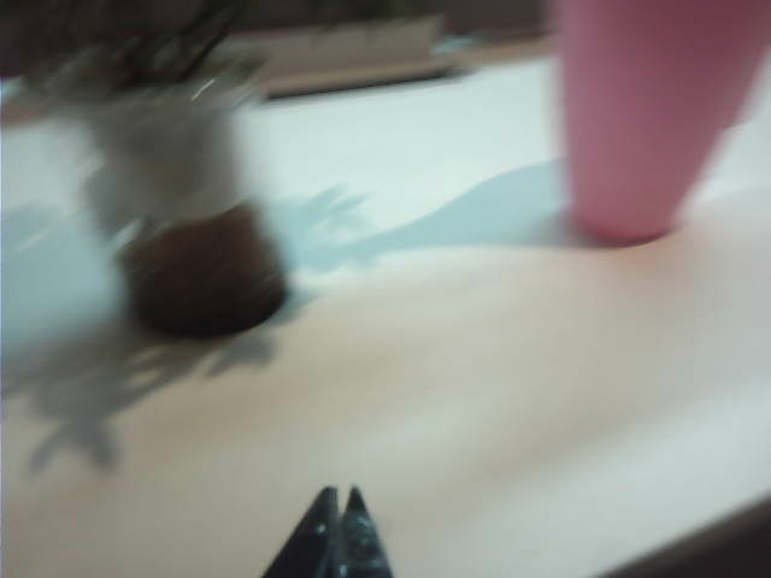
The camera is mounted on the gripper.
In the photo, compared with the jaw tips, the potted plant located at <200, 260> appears higher.
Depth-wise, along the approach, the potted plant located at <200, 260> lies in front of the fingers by 19 centimetres.
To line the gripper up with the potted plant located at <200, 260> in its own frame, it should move 9 centimetres left and 5 centimetres down.
